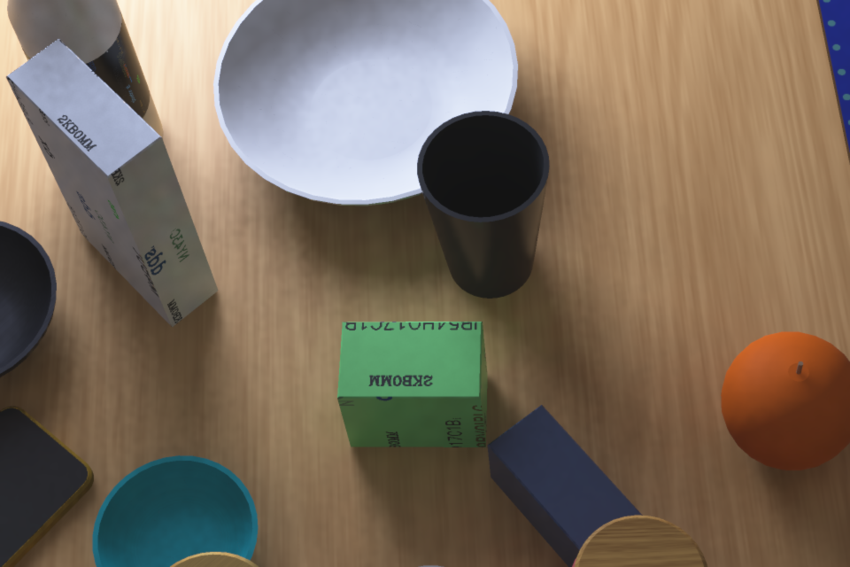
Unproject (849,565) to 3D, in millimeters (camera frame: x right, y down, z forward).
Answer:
(226, 150, 914)

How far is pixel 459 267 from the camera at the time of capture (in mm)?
984

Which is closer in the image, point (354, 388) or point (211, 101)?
point (354, 388)

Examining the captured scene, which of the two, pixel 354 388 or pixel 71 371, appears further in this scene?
pixel 71 371

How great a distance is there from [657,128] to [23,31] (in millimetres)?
384

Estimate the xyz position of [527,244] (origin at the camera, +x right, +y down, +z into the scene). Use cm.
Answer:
(5.7, -2.2, 96.4)

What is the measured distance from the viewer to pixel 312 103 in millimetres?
1084

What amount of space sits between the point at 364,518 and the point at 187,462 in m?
0.10

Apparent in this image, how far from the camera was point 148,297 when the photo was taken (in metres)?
1.01

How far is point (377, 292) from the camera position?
1018mm

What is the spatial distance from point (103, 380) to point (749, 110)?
1.395 feet

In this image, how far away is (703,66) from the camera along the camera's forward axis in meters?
1.08

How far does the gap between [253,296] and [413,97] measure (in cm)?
16.7

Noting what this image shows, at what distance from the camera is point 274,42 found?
109.1 cm

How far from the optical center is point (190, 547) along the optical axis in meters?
0.94

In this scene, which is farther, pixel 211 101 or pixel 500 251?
pixel 211 101

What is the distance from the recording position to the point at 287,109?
1.08 m
